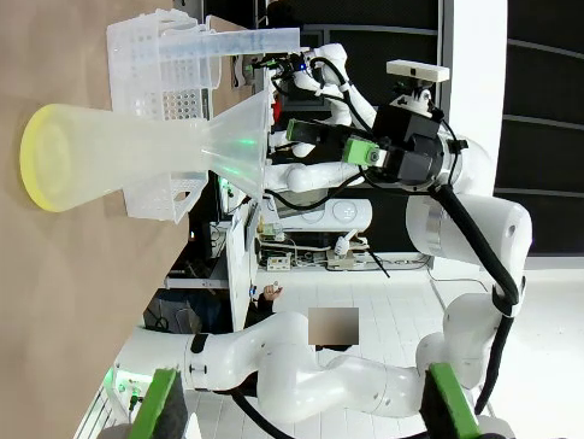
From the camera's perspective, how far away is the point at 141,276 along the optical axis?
63.3 centimetres

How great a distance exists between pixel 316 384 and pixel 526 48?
448.5 cm

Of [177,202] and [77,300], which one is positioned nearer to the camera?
[77,300]

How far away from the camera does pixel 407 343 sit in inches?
153.95

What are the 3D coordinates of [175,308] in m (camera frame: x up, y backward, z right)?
(-0.501, -2.413, -0.674)

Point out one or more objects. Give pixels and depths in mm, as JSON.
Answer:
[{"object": "flask", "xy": [127, 157], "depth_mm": 351}]

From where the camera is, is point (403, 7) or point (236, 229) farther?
point (403, 7)

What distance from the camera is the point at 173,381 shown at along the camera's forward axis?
0.412 feet

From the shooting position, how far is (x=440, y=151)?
0.499 m

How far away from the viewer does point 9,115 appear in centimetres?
31.2

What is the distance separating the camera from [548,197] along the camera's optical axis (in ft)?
15.092

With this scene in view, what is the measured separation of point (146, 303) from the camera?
64.0 cm

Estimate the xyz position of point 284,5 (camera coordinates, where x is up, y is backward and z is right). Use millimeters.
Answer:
(1936, -3634, -74)

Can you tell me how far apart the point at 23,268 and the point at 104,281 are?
171mm

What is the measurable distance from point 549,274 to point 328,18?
4060 millimetres

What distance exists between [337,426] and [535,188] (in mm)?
3521

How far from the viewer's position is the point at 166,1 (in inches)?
28.11

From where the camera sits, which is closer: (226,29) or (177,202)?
(177,202)
